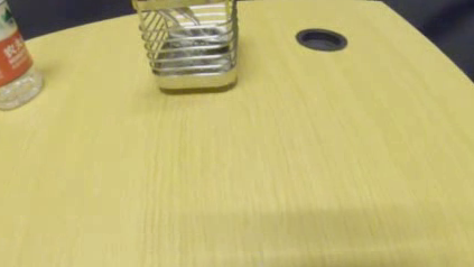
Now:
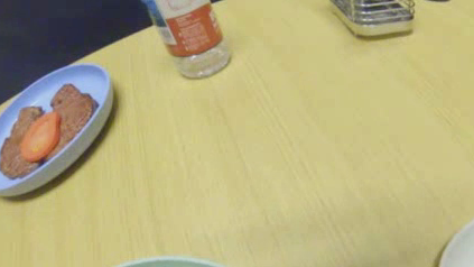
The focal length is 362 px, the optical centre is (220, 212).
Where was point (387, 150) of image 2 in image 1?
[47, 234]
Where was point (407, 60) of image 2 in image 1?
[181, 124]
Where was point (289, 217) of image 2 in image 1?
out of view
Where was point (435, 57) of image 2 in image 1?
[222, 126]
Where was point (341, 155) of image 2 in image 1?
[10, 226]
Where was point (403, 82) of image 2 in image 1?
[144, 154]
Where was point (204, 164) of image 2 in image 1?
out of view
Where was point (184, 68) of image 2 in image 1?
out of view
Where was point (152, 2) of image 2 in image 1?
out of view
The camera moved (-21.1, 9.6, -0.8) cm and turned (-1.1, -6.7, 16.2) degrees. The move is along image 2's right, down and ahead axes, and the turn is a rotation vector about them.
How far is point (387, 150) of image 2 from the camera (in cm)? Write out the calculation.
Same point in image 1: (47, 234)
Lens distortion: too large to triangulate
Estimated depth ≈ 25.1 cm
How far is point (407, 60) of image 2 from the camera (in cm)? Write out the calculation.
Same point in image 1: (181, 124)
Lens distortion: too large to triangulate
Estimated depth ≈ 29.8 cm
